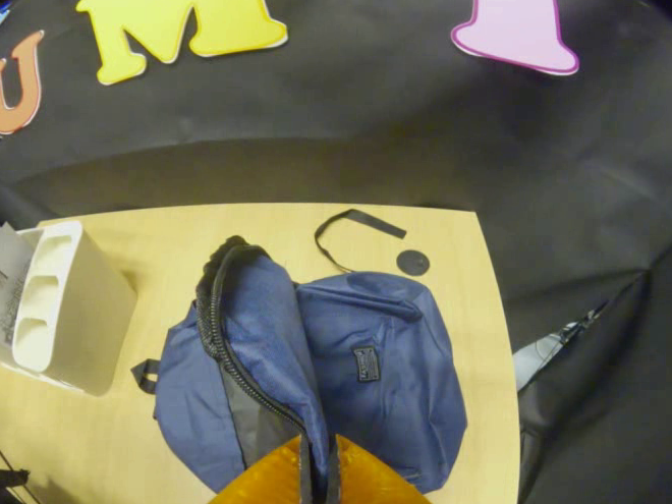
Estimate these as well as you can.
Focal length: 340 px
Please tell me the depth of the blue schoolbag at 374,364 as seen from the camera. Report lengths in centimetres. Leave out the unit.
37.3
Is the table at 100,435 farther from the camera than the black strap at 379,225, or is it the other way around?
black strap
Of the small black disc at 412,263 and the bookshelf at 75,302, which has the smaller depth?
bookshelf
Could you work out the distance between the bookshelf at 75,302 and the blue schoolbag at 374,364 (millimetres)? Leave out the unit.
414
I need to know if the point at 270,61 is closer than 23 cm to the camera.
No
